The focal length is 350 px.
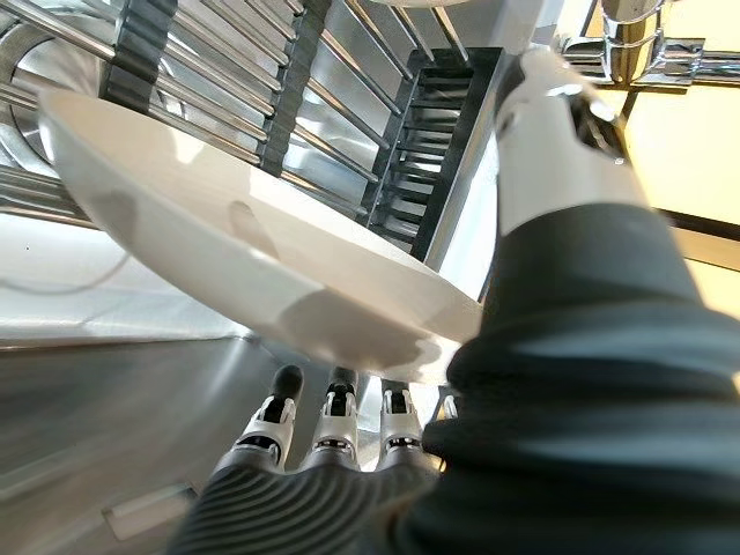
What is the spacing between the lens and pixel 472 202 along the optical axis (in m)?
0.318

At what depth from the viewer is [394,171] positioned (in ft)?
1.108

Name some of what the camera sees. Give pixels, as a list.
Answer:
- plate [254,267]
